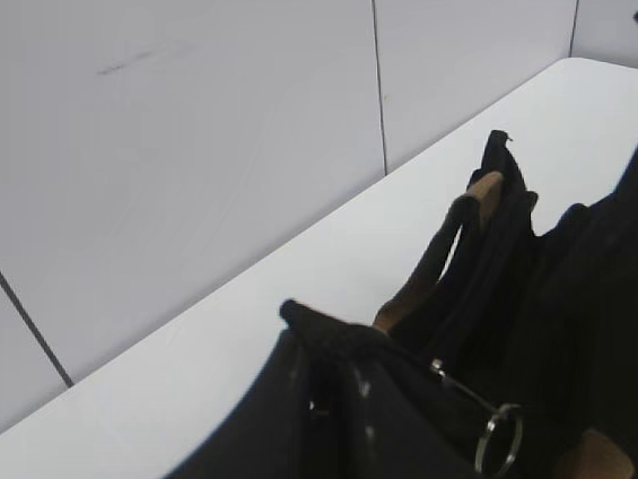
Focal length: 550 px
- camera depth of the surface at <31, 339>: 395 mm
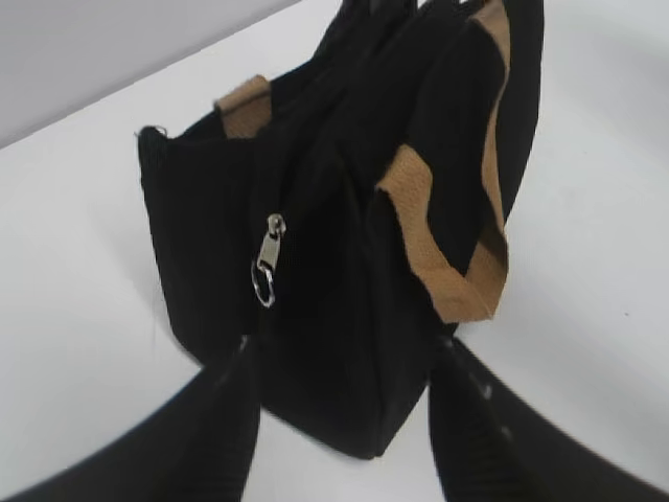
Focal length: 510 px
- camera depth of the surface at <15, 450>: 294 mm
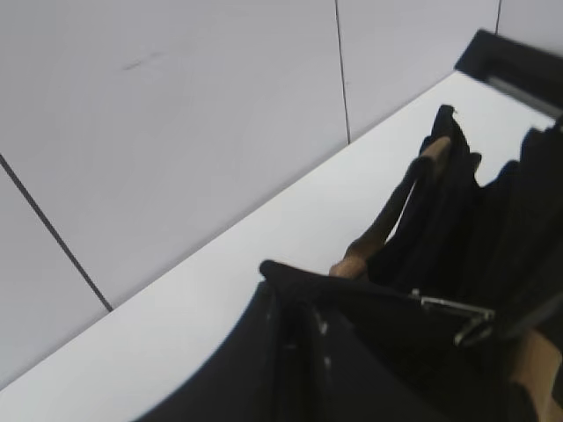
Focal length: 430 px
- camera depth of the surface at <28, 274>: 367 mm
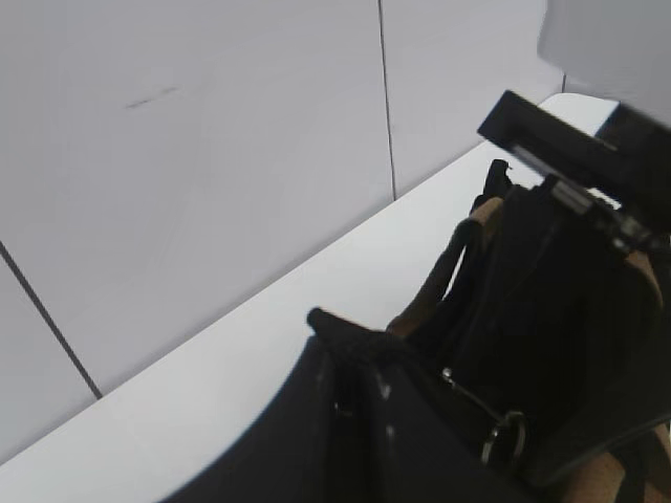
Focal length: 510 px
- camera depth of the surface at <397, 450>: 73 mm
